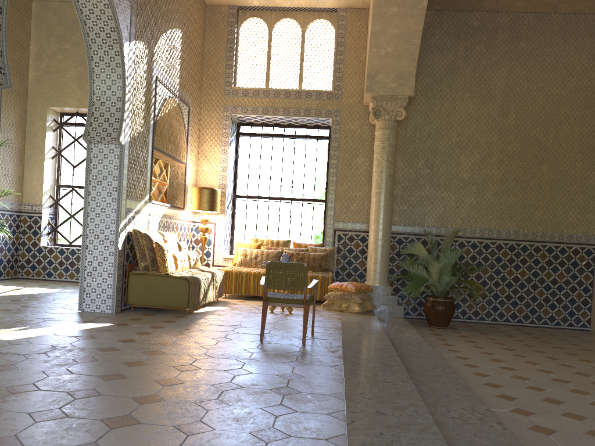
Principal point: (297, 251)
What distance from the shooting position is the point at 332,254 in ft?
44.9

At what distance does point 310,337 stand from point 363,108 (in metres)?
7.94

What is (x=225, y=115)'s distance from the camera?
14.3m

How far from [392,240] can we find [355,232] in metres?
1.03

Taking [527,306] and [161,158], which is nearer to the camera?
[161,158]

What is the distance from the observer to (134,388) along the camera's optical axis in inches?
197

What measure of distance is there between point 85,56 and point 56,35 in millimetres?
1050

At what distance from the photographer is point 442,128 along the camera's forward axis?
45.4 ft

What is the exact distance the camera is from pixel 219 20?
14286mm

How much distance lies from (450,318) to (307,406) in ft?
27.9

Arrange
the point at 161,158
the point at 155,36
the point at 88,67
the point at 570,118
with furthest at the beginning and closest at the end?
the point at 570,118
the point at 161,158
the point at 155,36
the point at 88,67

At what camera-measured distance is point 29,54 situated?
14.7m

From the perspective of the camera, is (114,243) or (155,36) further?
(155,36)

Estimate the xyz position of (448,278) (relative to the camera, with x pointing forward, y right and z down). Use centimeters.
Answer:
(1265, 372, 66)

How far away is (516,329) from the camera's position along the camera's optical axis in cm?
1314

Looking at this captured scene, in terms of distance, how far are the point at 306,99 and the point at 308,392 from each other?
1056cm

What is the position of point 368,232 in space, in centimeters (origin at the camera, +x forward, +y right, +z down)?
(1404, 193, -54)

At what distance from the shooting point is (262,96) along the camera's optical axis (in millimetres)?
14223

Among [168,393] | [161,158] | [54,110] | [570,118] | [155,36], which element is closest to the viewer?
[168,393]

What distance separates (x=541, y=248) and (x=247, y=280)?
7817 millimetres

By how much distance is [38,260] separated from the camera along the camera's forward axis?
48.5 feet

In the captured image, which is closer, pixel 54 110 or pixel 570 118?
pixel 570 118

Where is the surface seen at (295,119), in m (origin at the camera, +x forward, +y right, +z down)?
(14.44, -0.06, -3.72)
